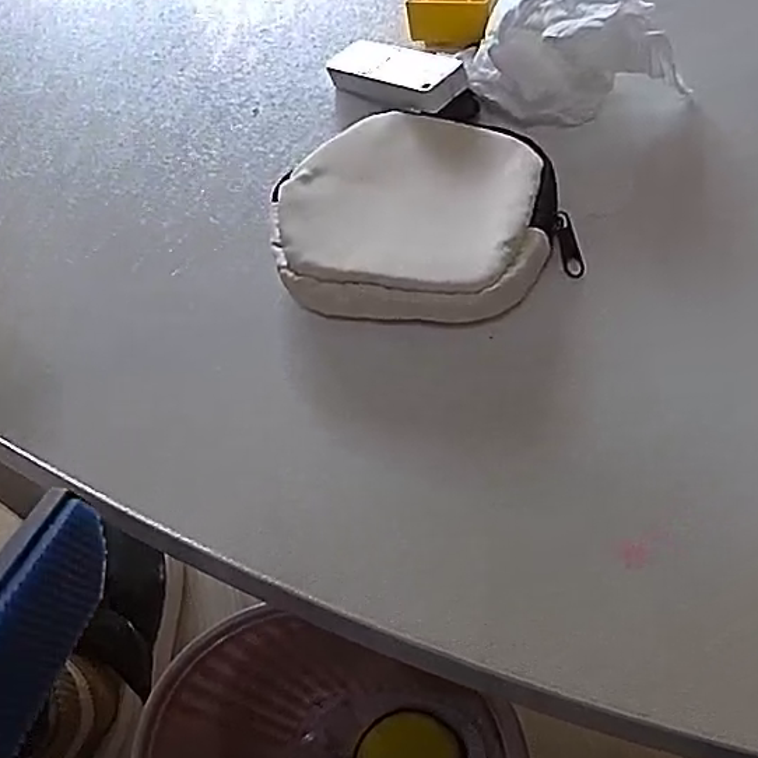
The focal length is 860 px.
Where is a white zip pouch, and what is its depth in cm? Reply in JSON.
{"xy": [431, 220], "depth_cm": 25.6}
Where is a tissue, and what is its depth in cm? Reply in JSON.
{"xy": [571, 31], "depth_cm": 27.7}
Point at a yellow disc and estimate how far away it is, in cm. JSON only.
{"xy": [409, 757], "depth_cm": 53.6}
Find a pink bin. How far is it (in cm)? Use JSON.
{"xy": [269, 694], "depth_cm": 50.4}
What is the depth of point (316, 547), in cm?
21.6
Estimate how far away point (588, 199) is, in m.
0.28
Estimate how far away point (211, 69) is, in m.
0.33
